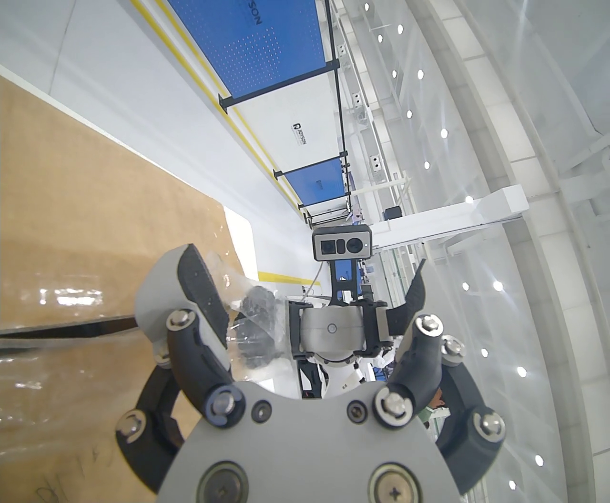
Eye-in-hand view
**Question:** distance from camera to point (218, 342) (m)? Tell me briefly.
**Answer:** It's about 0.09 meters away.

**Question:** What depth would a depth sensor at the camera report for point (500, 40) (m)? Tell me briefly.
**Answer:** I'd estimate 3.72 meters.

**Question:** Could you estimate how far point (301, 171) is from the camera (m)? Tell me briefly.
**Answer:** Maybe 3.49 meters.

**Question:** Camera-to-point (476, 118) range (m)? Tell me briefly.
**Answer:** It's 4.37 meters away.

**Question:** Tell me the distance from the viewpoint to point (121, 272). Report lengths in m. Tell me briefly.
**Answer:** 0.13 meters.

**Question:** How far into the scene is point (531, 276), counting from the camera (m)? Tell me briefly.
**Answer:** Estimated at 4.15 meters.

**Question:** Point (480, 329) is how far from the camera (m)? Tell me briefly.
**Answer:** I'd estimate 5.30 meters.

**Question:** How distant is point (500, 40) from point (476, 118) (m)? Tell me briefly.
**Answer:** That's roughly 1.44 meters.

